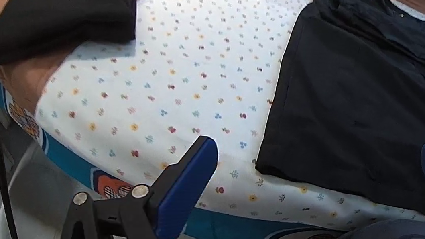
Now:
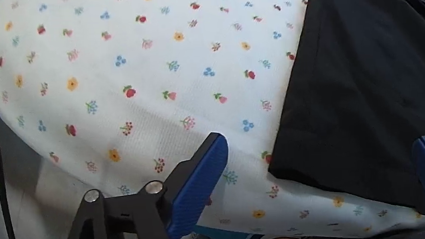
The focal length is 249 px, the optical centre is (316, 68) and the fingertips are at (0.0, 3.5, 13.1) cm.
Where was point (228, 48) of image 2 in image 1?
[229, 101]
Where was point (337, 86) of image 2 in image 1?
[299, 118]
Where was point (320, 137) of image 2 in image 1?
[287, 148]
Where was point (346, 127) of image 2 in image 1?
[306, 142]
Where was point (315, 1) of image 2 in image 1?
[286, 60]
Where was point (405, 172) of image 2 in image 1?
[353, 170]
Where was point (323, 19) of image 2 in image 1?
[291, 74]
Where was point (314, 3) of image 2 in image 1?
[285, 62]
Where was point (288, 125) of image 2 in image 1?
[266, 142]
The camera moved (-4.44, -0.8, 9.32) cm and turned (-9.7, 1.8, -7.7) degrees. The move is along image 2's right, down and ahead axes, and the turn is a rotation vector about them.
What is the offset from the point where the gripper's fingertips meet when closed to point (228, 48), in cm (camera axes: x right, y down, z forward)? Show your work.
Same point in image 1: (229, 101)
Lens distortion: small
With the camera's turn undone = (229, 101) rotated by (9.7, -1.8, 7.7) degrees = (220, 46)
Shift in x = 220 - 228 = -8 px, too small to triangulate
Estimated depth ≈ 16.3 cm
Right of the camera ≈ -6.0 cm
Down from the camera ≈ -1.4 cm
Offset = (right, down, depth) - fingertips = (-6.0, -1.4, 16.3) - (0.0, 3.5, 13.1) = (-6.0, -4.9, 3.2) cm
Between the fingers? no
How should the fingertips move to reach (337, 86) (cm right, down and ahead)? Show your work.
Same point in image 1: (299, 118)
Lens distortion: small
With the camera's turn undone = (299, 118) rotated by (9.7, -1.8, 7.7) degrees = (288, 72)
Shift in x = 288 - 337 = -49 px
Pixels from centre = 288 - 316 = -28 px
Depth = (focal length × move right - pixels from centre × move ahead) / shift = (249 × (-4.44) - (-28) × 9.32) / (-49) = (-1105.56 - (-260.96)) / (-49) = -844.6 / (-49) = 17.2 cm
Right of the camera = (x - centre x) × depth / focal length = (337 - 316) × 17.2 / 249 = 1.5 cm
Down from the camera = (y - centre y) × depth / focal length = (86 - 68) × 17.2 / 249 = 1.2 cm
Offset = (right, down, depth) - fingertips = (1.5, 1.2, 17.2) - (0.0, 3.5, 13.1) = (1.5, -2.3, 4.1) cm
Between the fingers? no
